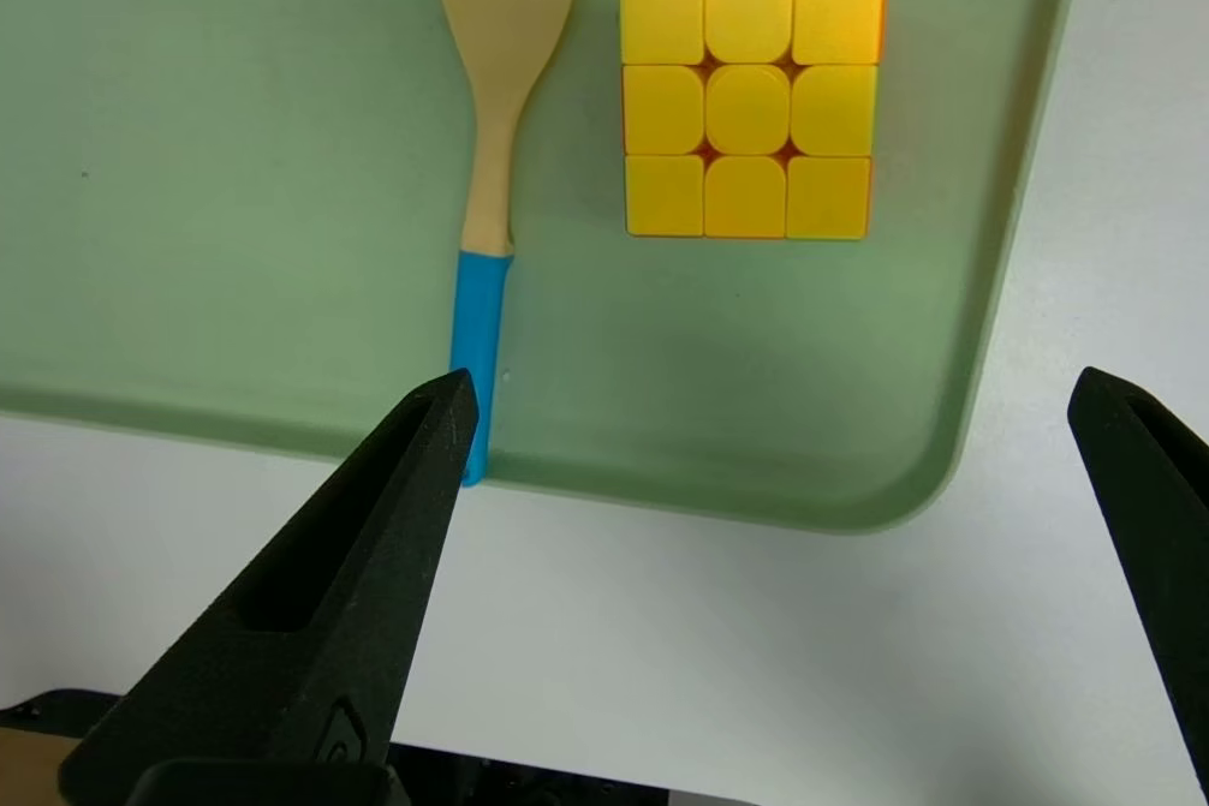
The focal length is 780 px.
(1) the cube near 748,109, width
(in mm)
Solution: 18 mm
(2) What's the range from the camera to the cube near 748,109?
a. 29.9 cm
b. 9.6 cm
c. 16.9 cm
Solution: c
